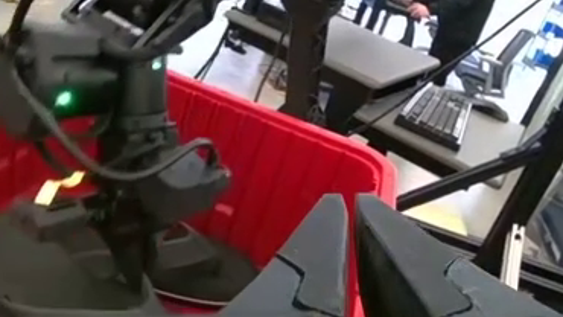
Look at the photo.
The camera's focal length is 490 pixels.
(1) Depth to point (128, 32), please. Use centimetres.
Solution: Looks like 36 cm.
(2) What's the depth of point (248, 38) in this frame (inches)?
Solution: Approximately 49 in.
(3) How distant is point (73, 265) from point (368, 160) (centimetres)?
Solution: About 31 cm, straight-line.
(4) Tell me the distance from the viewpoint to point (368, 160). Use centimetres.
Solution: Point (368, 160) sits about 56 cm away.
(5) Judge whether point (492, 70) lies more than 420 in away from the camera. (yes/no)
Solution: no
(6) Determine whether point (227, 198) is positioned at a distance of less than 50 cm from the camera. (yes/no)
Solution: no
